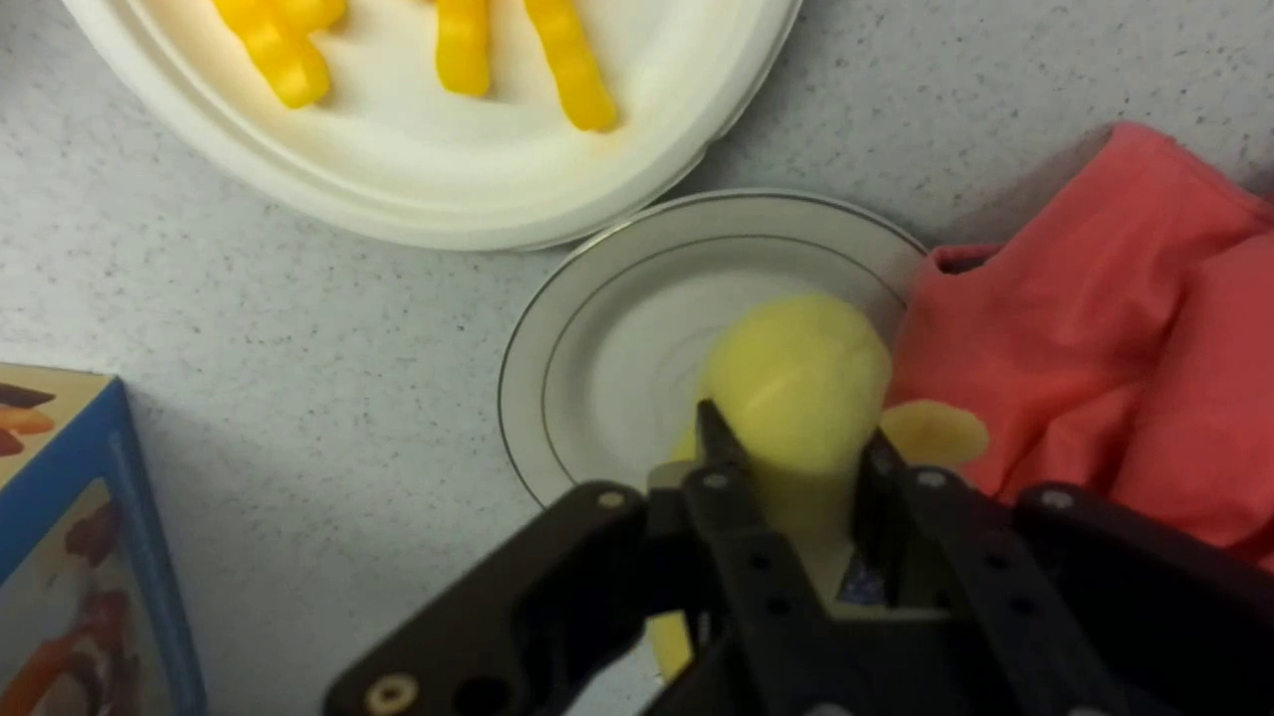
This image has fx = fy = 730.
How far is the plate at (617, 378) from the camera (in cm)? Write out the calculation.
Actual size ≈ 13.4 cm
Edge pixels: (501, 431), (868, 211)
Size in pixels = √((868 − 501)² + (431 − 211)²) = 428 px
Depth = focal length × actual size ÷ size in pixels = 730 × 13.4 ÷ 428 = 22.9 cm
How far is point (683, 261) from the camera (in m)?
0.214
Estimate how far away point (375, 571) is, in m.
0.306
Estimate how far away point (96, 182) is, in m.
0.210
